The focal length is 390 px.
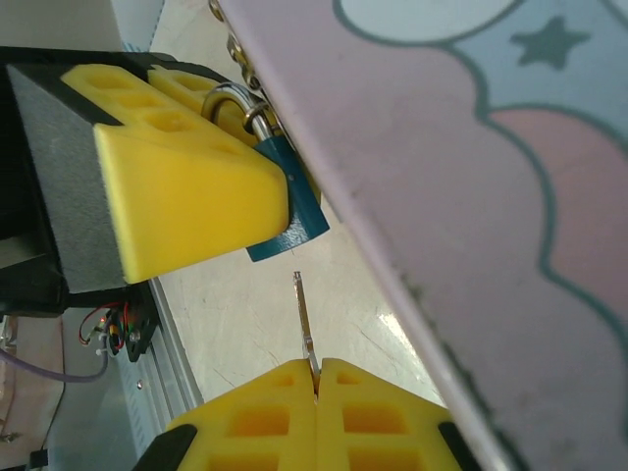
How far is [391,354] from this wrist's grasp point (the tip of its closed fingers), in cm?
9.7

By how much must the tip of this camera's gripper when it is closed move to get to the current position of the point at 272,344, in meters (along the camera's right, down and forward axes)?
(-0.025, 0.035, 0.156)

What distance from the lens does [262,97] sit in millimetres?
85

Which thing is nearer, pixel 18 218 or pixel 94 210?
pixel 94 210

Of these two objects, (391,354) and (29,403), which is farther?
(29,403)

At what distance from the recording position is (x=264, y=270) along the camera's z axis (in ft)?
0.874

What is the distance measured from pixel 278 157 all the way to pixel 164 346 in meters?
0.345

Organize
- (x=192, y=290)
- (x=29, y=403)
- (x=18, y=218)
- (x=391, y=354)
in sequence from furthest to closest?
(x=29, y=403), (x=192, y=290), (x=391, y=354), (x=18, y=218)

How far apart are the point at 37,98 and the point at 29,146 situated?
0.051 feet

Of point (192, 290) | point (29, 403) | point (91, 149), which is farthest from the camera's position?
point (29, 403)

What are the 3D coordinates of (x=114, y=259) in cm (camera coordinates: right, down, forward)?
(-4.3, 0.5, 8.5)

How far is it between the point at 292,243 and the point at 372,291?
11.6 centimetres

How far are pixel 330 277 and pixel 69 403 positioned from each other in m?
0.639

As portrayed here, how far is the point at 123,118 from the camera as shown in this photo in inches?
3.14

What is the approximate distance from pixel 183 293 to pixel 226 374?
0.346ft

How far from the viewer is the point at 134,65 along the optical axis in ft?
0.365

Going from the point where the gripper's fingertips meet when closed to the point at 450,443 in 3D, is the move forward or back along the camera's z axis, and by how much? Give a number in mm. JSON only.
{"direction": "back", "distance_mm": 35}

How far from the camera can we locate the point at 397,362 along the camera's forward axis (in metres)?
0.177

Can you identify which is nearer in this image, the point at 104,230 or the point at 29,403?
the point at 104,230

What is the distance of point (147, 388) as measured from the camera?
392 millimetres

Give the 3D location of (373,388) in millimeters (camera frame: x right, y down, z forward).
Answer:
(13, 30, 75)

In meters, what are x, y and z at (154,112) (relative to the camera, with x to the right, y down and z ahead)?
(-0.035, -0.028, 0.086)

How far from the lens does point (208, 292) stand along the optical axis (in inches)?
12.70

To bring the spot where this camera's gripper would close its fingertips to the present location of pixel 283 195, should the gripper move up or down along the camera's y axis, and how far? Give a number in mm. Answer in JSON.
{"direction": "up", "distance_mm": 44}

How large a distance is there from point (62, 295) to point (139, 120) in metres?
0.400

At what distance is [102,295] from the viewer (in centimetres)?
42.7

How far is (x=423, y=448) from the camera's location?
0.186 feet
